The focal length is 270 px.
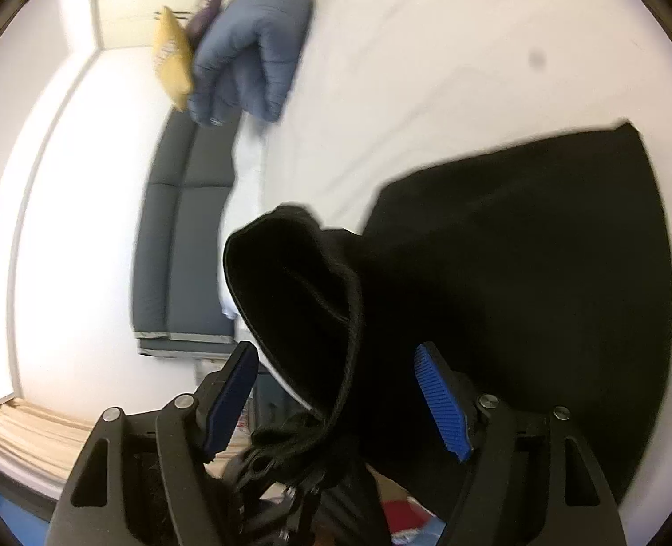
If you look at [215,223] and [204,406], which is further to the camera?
[215,223]

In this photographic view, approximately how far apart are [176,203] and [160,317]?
0.662m

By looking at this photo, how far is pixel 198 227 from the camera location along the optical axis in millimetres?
1438

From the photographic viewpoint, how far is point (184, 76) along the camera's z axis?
0.755 metres

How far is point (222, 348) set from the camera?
1.362 m

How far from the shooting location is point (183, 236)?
55.26 inches

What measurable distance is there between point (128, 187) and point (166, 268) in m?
0.637

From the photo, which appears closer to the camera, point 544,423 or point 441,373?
point 544,423

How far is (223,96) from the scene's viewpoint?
0.923 metres

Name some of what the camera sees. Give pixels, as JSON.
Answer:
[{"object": "pants", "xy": [521, 264]}]

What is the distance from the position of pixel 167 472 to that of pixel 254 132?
1445 mm

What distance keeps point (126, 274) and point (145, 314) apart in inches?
11.04

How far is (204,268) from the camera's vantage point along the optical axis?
141.0 cm

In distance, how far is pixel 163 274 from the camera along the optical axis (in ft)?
4.367

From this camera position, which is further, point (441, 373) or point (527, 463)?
point (441, 373)

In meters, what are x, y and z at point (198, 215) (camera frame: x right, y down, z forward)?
(-0.797, -0.333, 1.449)

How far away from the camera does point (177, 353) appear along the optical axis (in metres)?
1.307

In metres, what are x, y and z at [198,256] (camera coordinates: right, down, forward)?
(-0.764, -0.093, 1.412)
